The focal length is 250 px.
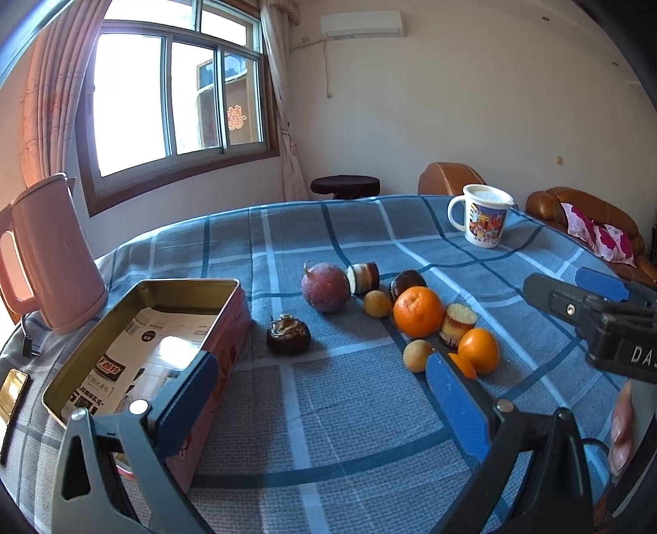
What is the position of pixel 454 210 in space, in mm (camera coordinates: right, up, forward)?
(259, 136, 425)

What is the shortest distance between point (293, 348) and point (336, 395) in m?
0.056

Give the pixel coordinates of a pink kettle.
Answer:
[54, 255]

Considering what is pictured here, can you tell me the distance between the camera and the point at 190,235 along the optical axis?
0.385 meters

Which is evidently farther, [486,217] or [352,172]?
[352,172]

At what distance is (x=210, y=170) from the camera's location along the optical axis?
1404 mm

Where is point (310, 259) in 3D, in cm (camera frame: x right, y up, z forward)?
(-1.5, 3.1, 36.1)

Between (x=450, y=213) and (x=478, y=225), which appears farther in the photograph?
(x=450, y=213)

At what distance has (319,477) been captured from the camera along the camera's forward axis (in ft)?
0.387

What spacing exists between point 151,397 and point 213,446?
0.260 feet

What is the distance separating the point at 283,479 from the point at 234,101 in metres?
2.345

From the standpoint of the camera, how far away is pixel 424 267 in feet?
1.067

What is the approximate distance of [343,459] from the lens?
12.8 cm

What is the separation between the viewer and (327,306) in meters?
0.244

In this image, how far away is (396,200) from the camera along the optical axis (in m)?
0.448

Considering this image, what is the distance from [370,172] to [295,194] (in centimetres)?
78.9

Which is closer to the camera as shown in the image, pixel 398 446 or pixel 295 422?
pixel 398 446

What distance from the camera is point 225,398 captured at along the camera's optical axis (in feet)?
0.569
